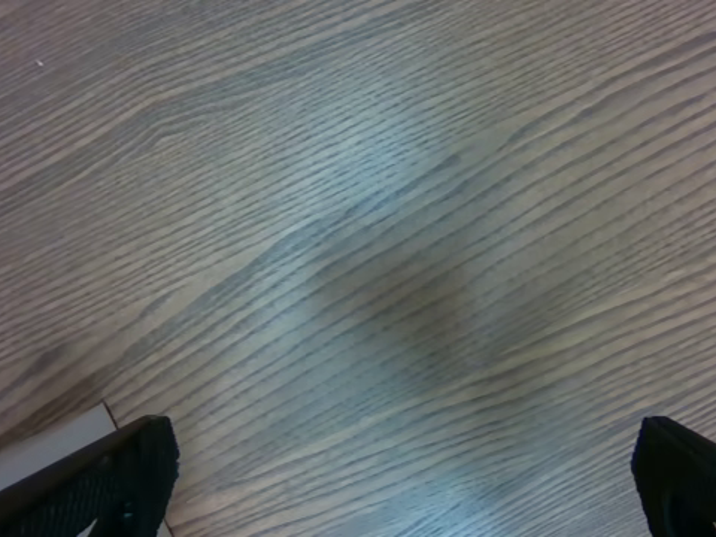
<question>I'd like the distance from the camera to pixel column 478, row 248. (in cm) No need to be exact.</question>
<answer>roughly 28 centimetres</answer>
<question>Guess how far pixel column 572, row 373 is from the lens. (in cm) No need to be exact.</question>
<answer>roughly 28 centimetres</answer>
<question>I want to know how far pixel column 460, row 248 is from pixel column 515, row 69. (in cm) No need to be exact.</question>
<answer>roughly 11 centimetres</answer>
<question>How far away does pixel column 206, row 151 sit from the point where this was shot? (in cm) No need to be exact.</question>
<answer>roughly 29 centimetres</answer>
<question>Estimate depth: pixel column 470, row 118. (in cm) No need to be exact.</question>
<answer>roughly 28 centimetres</answer>
